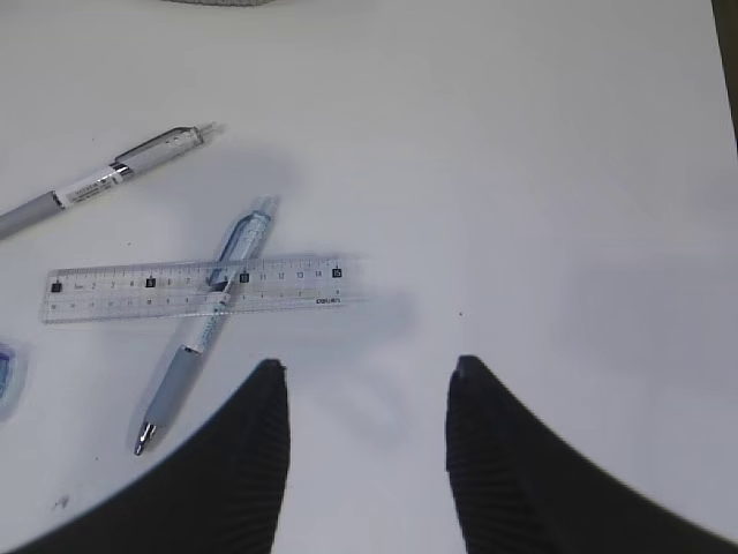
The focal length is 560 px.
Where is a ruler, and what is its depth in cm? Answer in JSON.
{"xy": [173, 289], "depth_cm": 30.4}
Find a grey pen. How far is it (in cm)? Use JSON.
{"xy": [245, 242], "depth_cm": 31.2}
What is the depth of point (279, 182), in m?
0.334
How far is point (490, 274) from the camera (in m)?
0.333
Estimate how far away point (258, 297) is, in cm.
30.6
